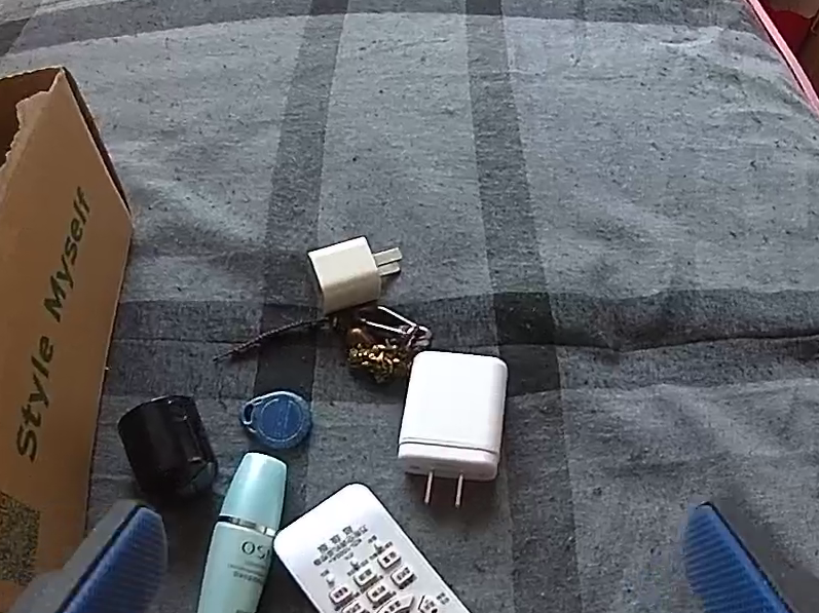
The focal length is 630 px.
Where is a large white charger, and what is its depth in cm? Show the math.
Position in the image: (454, 417)
Endpoints: (447, 477), (457, 353)
Apparent size = √((457 − 447)² + (477 − 353)²) = 124 px
Real size ≈ 5.4 cm
Distance = focal length × real size / apparent size = 630 × 5.4 / 124 = 27.4 cm
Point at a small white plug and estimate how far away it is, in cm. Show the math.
Position in the image: (346, 273)
Endpoints: (348, 239), (367, 305)
Apparent size = √((367 − 348)² + (305 − 239)²) = 69 px
Real size ≈ 3.3 cm
Distance = focal length × real size / apparent size = 630 × 3.3 / 69 = 30.1 cm
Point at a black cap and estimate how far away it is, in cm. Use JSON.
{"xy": [166, 448], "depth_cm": 24.1}
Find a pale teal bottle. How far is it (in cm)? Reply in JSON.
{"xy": [238, 556], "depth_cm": 22.9}
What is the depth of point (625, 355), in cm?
30.0
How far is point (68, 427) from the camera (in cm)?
23.8
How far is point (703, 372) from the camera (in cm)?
29.2
